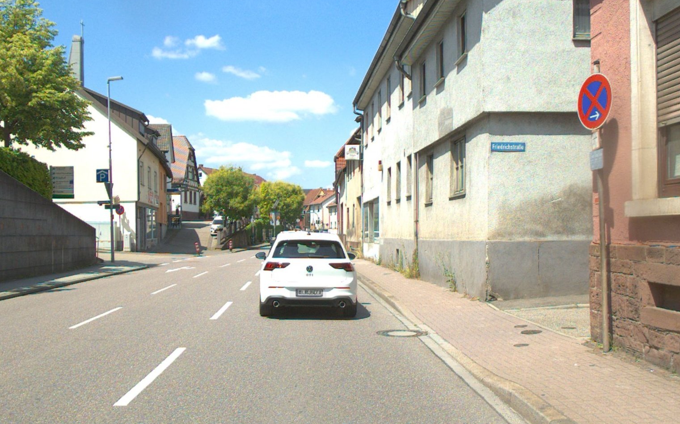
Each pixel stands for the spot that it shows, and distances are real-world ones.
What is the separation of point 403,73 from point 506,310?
509 inches

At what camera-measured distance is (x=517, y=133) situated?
13.4m

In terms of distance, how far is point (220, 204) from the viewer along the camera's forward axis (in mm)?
65860

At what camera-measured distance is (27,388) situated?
675 centimetres

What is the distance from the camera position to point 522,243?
13301 mm

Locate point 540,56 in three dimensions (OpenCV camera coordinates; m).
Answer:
(3.67, -2.72, 13.37)

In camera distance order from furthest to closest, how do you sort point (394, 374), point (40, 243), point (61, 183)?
1. point (61, 183)
2. point (40, 243)
3. point (394, 374)

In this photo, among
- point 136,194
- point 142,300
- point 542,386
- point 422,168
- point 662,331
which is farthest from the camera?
point 136,194

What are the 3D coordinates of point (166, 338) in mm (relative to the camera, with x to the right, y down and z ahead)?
(-2429, 1684, 10042)

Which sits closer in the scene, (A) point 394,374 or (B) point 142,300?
(A) point 394,374

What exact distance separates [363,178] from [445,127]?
19276mm

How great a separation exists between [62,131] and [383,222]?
14.5m

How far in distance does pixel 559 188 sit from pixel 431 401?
310 inches

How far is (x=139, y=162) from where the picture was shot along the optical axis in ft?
158

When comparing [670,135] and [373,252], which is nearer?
[670,135]

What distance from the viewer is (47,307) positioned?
47.9ft

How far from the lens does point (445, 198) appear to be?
660 inches

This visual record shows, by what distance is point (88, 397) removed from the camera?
6507 mm

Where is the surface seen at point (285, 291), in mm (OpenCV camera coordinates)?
(-913, 1268, 12019)

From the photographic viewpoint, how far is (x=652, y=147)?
7462mm

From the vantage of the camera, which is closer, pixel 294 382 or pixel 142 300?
pixel 294 382

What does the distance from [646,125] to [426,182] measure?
38.3 feet

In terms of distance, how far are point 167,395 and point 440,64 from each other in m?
12.3
